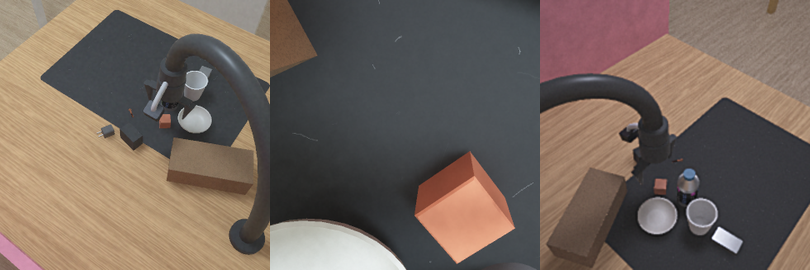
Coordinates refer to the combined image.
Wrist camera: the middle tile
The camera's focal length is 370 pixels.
Prompt: How far are the point at [355, 145] and the block at [462, 208] from each other? Tell me briefly.
Response: Roughly 6.5 cm.

Prompt: How far are the point at [485, 74] and the point at [450, 217] from each other? Tell me briefly.
Response: Roughly 6.9 cm.

Prompt: How far are the point at [480, 144] and the point at [312, 188] from each other? Tell me briefly.
Response: Roughly 9.1 cm.

